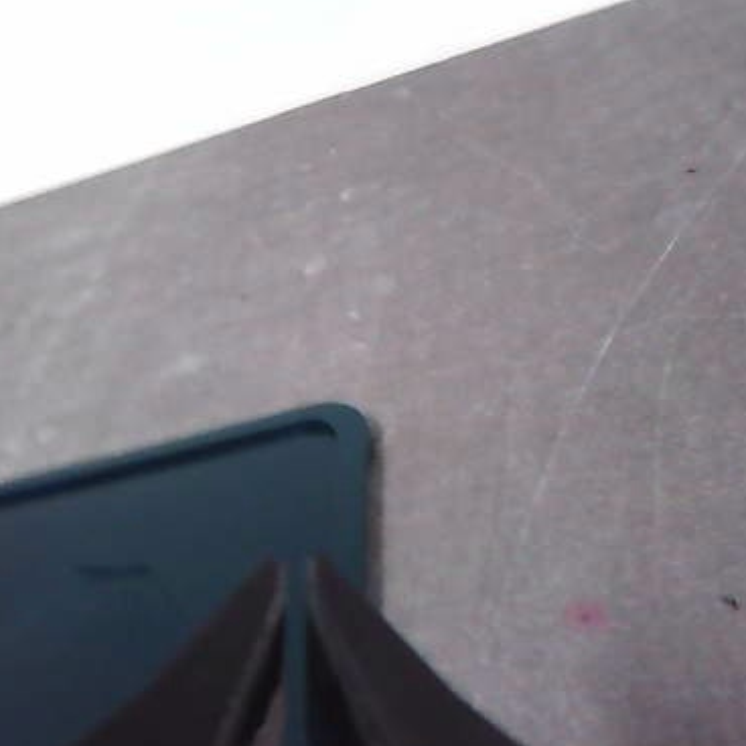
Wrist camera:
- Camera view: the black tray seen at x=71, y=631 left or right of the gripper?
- Left
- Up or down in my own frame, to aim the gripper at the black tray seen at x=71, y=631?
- Down
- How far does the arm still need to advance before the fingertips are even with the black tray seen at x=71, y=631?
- 0.154 metres
